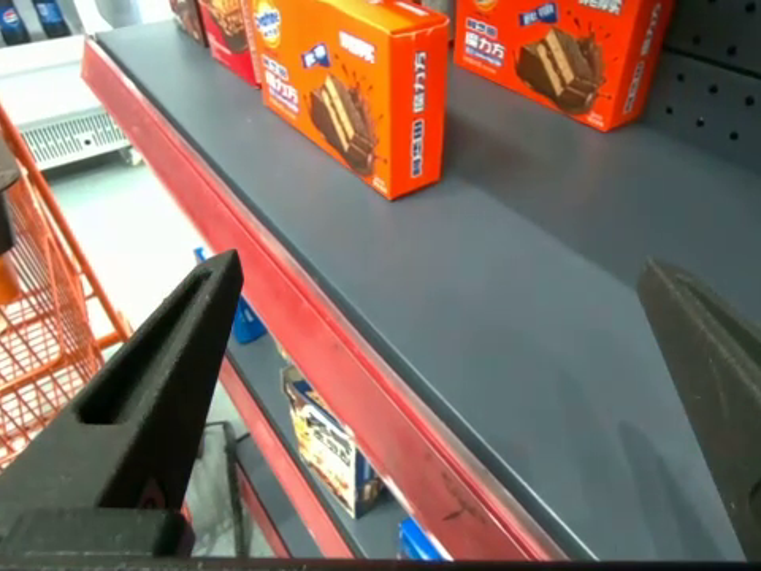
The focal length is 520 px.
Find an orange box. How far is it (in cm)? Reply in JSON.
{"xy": [569, 53], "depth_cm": 41.4}
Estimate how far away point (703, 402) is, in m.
0.096
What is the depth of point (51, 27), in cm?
162.5
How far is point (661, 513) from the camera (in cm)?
20.2
